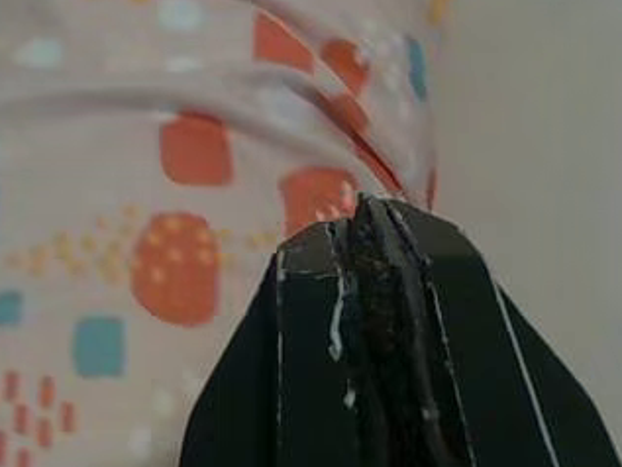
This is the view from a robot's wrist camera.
| the spot at pixel column 538, row 462 camera distance | 0.063 meters. |
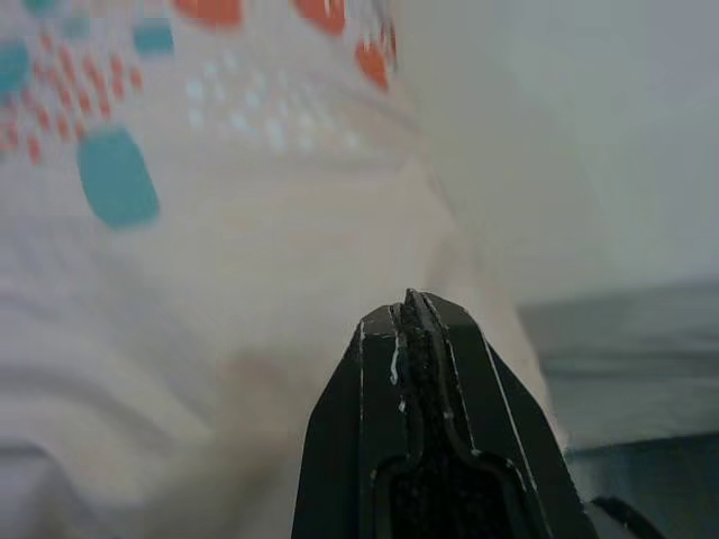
| the spot at pixel column 274, row 18 camera distance | 0.155 meters. |
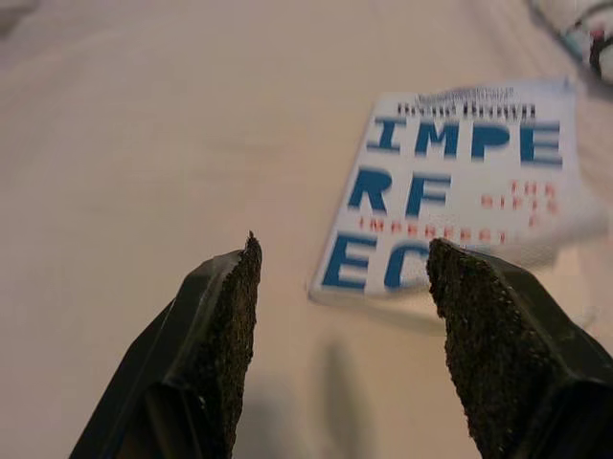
| the spot at pixel column 574, row 223 camera distance | 0.179 meters. |
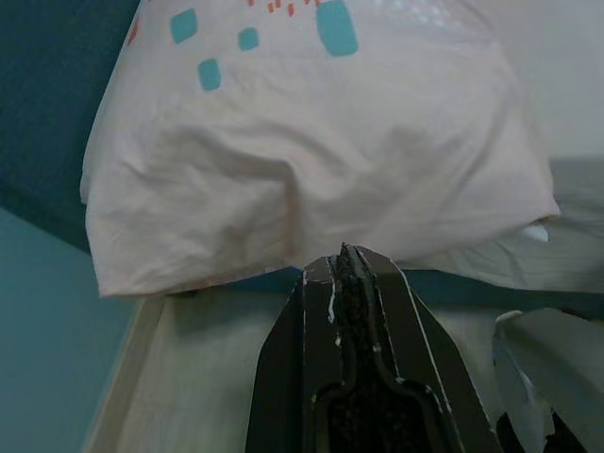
| the spot at pixel column 197, row 182 camera distance | 0.265 meters. |
